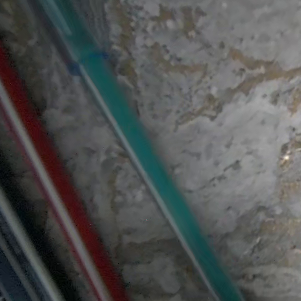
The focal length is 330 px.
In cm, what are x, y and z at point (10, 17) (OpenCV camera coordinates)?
(-3.3, -3.1, 10.4)

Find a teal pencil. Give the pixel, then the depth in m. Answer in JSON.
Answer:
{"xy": [147, 159], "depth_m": 0.096}

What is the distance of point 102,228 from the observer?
10.2 cm

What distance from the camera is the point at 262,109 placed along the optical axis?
0.086 meters

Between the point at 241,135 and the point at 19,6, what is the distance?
0.212ft

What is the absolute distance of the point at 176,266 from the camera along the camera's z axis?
3.81 inches

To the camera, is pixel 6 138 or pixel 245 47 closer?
pixel 245 47

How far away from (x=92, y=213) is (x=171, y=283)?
2.9 cm

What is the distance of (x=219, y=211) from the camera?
3.62 inches

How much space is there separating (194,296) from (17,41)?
0.263ft

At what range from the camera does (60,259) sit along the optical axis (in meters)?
0.107

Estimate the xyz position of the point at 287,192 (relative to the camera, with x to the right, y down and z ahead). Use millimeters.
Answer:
(38, 11, 86)

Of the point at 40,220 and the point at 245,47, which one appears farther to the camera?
the point at 40,220

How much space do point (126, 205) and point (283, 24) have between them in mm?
63

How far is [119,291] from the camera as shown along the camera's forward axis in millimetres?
98

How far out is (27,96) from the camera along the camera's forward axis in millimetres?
105

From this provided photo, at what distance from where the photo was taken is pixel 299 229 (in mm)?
85
